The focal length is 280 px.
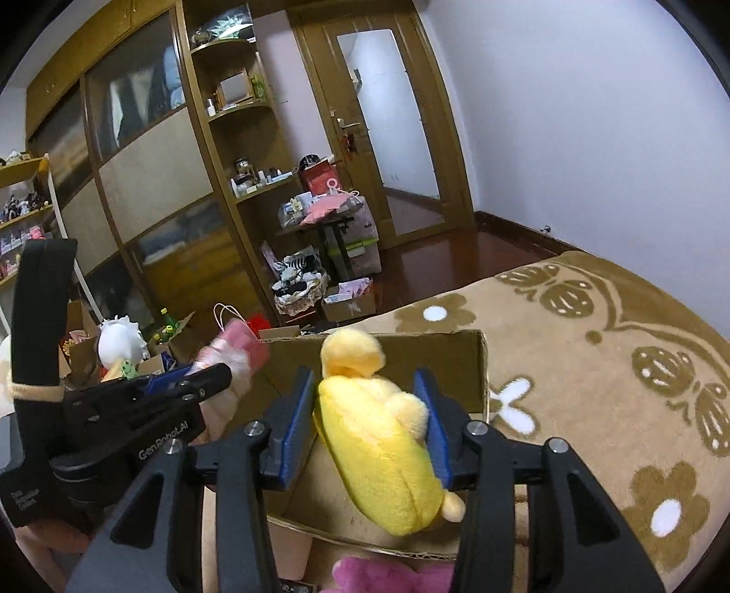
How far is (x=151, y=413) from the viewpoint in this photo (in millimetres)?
92

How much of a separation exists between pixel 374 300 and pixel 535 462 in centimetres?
122.7

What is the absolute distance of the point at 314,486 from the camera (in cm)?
22.4

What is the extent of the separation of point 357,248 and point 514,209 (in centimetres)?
105.0

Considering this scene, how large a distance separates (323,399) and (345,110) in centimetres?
193.1

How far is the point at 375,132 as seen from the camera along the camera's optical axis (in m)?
1.66

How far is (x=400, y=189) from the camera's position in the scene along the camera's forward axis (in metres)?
1.87

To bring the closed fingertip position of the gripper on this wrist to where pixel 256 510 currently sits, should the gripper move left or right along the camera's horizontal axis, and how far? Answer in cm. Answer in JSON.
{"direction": "left", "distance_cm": 2.5}

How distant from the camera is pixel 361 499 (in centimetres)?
8.3

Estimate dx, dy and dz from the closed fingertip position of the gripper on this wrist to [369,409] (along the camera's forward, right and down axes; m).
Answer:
(-0.045, 0.000, -0.003)

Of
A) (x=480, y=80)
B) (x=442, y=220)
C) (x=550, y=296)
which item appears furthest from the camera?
(x=442, y=220)

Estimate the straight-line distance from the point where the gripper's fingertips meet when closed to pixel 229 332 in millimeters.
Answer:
142

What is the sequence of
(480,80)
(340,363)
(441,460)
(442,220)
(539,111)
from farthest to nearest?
(442,220) > (480,80) > (539,111) > (340,363) > (441,460)

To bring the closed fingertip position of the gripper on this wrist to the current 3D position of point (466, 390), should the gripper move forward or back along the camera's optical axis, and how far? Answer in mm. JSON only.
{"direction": "forward", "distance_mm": 89}

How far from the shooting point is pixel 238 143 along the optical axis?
121.2 cm

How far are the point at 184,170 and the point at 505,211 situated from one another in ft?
6.26

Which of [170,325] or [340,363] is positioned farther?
[170,325]

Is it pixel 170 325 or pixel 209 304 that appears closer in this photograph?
pixel 170 325

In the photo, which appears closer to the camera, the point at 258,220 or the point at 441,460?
the point at 441,460

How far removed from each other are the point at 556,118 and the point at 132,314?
262.5 centimetres

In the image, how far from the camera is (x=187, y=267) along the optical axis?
1.30m

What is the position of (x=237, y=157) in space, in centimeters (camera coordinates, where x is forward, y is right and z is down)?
(124.2, -67.4, -77.4)

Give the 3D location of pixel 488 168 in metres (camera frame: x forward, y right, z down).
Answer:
(1.635, 0.844, -0.921)

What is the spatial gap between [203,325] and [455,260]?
5.072 ft

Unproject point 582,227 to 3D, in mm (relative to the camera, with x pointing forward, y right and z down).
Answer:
(1042, 1067, -371)

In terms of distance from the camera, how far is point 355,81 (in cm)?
146.1

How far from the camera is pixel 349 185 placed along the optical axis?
174.3 centimetres
